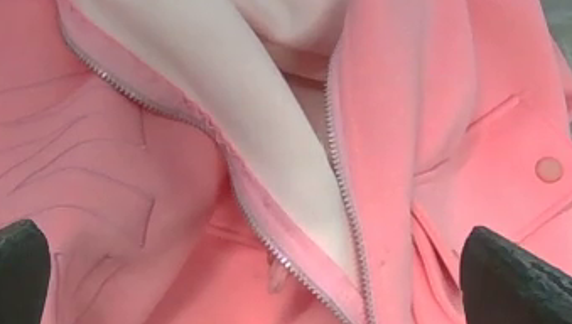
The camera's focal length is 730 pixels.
Kindly provide the distance between the spot at pixel (304, 88) and the spot at pixel (218, 103). (Unit: cm) Roughly is fine. Return JSON.
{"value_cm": 7}

Figure out whether the spot at pixel (208, 103) or the spot at pixel (304, 88) is nearer the camera. Return JSON.
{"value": "spot at pixel (208, 103)"}

Distance between the spot at pixel (301, 135) and the spot at pixel (414, 319) please
(Unit: cm) Roughly is fine. Return JSON.
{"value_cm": 11}

Report the depth value at the spot at pixel (178, 296). (Unit: cm) Roughly is fine. Return JSON.
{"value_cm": 39}

dist the spot at pixel (178, 296) to the spot at pixel (7, 97)? (Unit: cm) Roughly is fine. Return JSON.
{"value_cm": 14}

